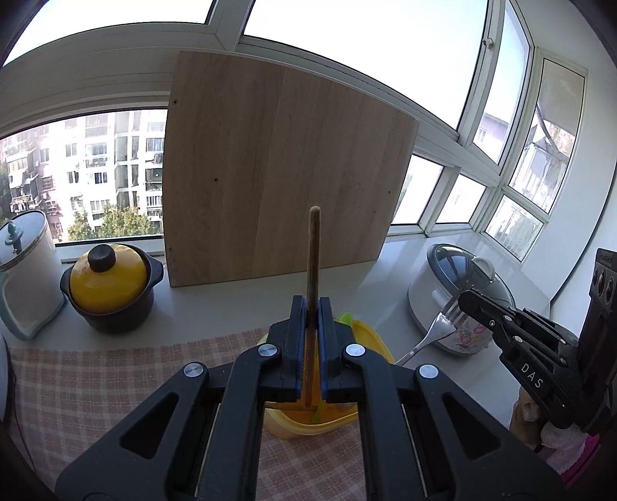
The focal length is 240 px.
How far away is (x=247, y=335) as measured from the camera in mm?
366

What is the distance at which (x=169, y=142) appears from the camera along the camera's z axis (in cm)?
28.3

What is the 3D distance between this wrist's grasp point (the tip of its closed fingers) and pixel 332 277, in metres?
0.437

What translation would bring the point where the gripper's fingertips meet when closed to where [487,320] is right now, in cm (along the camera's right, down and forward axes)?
(13.7, 2.5, 0.6)

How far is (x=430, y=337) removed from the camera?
0.177m

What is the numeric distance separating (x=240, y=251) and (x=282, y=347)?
37.7 cm

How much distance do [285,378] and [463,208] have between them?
1453 millimetres

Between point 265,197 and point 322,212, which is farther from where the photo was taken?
point 322,212

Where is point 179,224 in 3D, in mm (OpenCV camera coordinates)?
(-215, -30, 352)

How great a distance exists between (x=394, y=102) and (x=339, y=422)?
0.666m

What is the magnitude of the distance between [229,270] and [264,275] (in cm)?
8.2

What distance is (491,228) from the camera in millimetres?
1277

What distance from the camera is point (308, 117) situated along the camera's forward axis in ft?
1.223

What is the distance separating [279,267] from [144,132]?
39.7 centimetres

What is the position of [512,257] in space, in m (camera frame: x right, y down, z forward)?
(1.328, 0.096, 1.125)

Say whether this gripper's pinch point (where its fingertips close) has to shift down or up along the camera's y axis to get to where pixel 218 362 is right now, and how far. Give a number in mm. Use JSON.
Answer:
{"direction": "down", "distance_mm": 146}

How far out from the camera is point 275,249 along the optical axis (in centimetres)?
47.9

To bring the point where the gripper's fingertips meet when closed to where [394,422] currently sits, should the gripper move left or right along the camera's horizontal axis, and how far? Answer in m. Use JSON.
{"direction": "right", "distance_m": 0.022}

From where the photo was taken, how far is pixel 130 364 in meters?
0.243

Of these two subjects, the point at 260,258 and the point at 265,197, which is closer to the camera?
the point at 265,197

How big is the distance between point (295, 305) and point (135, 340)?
1.133 feet

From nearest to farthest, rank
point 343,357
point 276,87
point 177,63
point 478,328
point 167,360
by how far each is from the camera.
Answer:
point 343,357
point 177,63
point 167,360
point 276,87
point 478,328

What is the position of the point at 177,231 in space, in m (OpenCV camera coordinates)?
(-0.222, -0.019, 0.356)

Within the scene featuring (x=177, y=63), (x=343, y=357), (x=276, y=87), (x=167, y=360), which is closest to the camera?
(x=343, y=357)

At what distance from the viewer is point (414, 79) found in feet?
1.749

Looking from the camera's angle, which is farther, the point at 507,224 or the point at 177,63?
the point at 507,224

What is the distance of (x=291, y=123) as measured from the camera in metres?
0.364
